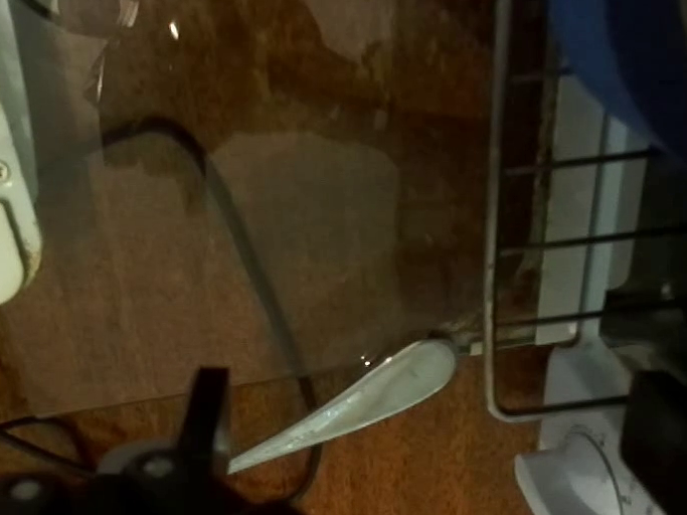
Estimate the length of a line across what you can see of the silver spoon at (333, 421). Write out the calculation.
True size ≈ 9.1 cm
Opposite edges: (259, 465), (458, 348)
Size in the image = √((458 − 259)² + (465 − 348)²) = 231 px
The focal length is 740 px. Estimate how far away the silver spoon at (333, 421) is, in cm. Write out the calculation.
Depth = focal length × true size / size in the image = 740 × 9.1 / 231 = 29.2 cm
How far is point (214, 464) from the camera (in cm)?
12.7
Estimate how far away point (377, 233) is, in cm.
24.8
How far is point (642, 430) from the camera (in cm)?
15.3
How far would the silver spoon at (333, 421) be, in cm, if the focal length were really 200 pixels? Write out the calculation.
Depth = focal length × true size / size in the image = 200 × 9.1 / 231 = 7.9 cm
